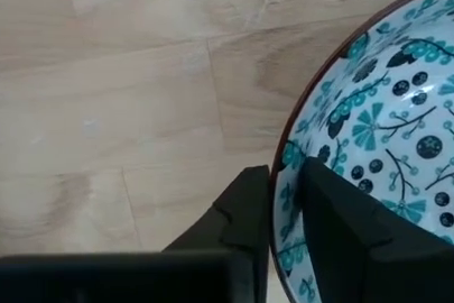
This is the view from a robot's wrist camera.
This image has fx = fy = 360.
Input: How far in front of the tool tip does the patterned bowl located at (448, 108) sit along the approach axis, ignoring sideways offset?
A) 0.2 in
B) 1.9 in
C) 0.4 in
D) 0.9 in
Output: D
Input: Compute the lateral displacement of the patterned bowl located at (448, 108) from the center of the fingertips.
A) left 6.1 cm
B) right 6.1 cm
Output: B
